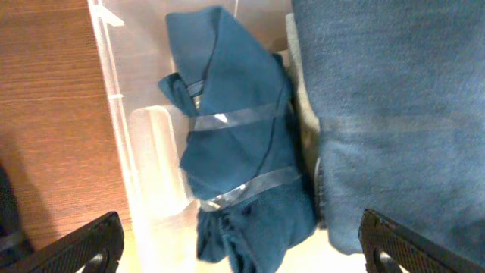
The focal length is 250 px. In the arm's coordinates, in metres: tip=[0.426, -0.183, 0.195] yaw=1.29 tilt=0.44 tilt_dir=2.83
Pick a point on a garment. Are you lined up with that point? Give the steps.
Garment: pixel (392, 52)
Spot straight below the gripper: (240, 174)
Offset right in the image: about 0.120 m
Offset up in the image: about 0.100 m
Image right, in the arm's axes = (cos(yaw), sin(yaw)) = (cos(1.29), sin(1.29)) = (0.277, 0.961)
Image up, in the arm's axes = (-sin(yaw), cos(yaw)) = (-0.961, 0.277)
Move = offset right * image right + offset up * image up = 0.120 * (0.277, 0.961) + 0.100 * (-0.961, 0.277) = (-0.063, 0.143) m
Target = tip + move = (0.426, -0.183) + (-0.063, 0.143) = (0.363, -0.040) m
Distance to move = sqrt((-0.063)^2 + 0.143^2) = 0.156 m
Lined up (within 0.02 m)? 0.156 >= 0.02, so no
